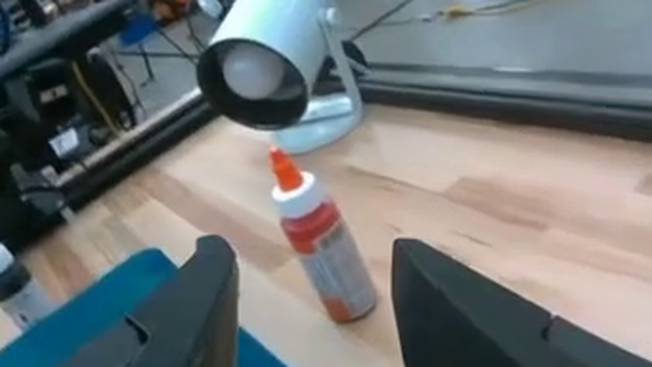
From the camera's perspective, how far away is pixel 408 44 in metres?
3.180

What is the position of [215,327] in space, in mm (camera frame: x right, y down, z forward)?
(-14, 18, 79)

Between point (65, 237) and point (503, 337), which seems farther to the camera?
point (65, 237)

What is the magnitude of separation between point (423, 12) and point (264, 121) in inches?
119.52

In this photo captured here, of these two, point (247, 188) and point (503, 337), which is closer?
point (503, 337)

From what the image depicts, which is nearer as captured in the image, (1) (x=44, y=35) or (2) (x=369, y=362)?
(2) (x=369, y=362)

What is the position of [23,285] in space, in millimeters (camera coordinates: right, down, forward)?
(-245, 83, 483)

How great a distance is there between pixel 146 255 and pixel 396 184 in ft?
0.679

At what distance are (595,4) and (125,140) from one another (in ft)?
8.049

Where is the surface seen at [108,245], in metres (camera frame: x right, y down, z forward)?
(-0.228, 0.065, 0.632)

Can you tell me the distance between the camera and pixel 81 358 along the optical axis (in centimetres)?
6.4

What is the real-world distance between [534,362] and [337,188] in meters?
0.481

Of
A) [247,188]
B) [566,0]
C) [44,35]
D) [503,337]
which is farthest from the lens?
[566,0]

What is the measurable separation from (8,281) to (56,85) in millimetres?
224

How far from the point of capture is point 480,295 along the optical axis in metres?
0.085

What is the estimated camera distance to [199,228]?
58.1 centimetres

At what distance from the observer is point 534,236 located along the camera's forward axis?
404mm

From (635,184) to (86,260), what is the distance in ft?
1.614

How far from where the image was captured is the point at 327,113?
25.53 inches

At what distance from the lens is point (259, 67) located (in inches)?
22.56

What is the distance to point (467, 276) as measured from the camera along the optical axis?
92 millimetres

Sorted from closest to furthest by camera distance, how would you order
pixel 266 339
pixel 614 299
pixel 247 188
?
1. pixel 614 299
2. pixel 266 339
3. pixel 247 188

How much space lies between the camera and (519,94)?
20.64 inches
